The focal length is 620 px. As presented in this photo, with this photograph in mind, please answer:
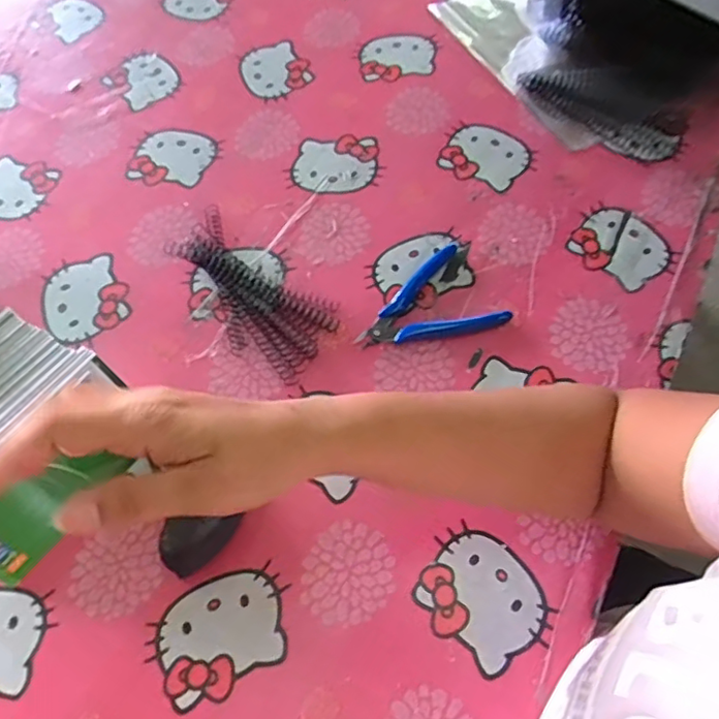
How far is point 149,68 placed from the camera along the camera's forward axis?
66.7cm

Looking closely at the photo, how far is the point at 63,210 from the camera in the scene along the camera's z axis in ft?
1.910

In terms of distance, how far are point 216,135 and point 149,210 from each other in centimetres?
11.0

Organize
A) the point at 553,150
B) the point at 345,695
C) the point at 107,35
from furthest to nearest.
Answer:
the point at 107,35
the point at 553,150
the point at 345,695

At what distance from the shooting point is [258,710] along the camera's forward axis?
38.8 centimetres

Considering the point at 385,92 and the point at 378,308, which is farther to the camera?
the point at 385,92

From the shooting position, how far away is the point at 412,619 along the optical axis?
1.348 feet

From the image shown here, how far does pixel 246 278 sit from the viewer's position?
1.725 ft

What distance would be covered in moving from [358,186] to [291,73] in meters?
0.173

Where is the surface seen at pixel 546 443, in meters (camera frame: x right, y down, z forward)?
(0.106, 0.048, 0.353)

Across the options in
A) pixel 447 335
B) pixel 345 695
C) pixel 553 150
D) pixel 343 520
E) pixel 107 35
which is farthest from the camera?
pixel 107 35

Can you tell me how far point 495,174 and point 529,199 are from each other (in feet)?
0.147

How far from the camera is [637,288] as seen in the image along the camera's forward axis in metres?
0.520

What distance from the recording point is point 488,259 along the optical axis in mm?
541

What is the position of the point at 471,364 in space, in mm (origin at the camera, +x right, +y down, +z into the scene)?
(88, 4, 492)

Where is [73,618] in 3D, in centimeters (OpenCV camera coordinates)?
(-19.1, 17.3, 41.7)

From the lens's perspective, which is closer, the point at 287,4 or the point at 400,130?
the point at 400,130

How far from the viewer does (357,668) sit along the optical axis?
1.306 ft

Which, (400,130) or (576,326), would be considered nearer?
(576,326)

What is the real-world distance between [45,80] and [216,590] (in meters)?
0.572

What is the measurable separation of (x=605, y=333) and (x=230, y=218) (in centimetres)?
33.8

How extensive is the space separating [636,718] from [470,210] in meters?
0.418

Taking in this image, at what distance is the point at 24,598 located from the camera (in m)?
0.423
